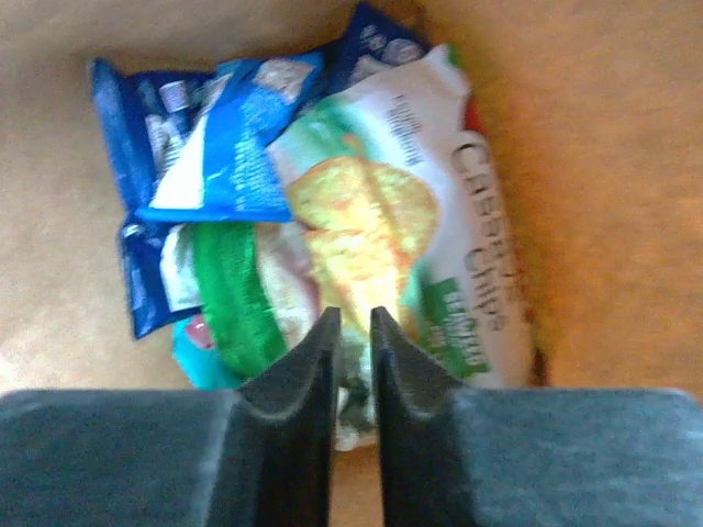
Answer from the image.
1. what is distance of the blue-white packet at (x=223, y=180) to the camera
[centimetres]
20.6
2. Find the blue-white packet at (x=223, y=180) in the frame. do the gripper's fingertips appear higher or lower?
lower
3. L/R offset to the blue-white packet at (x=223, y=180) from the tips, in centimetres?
left: 6.4
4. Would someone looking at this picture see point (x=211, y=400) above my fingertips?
no
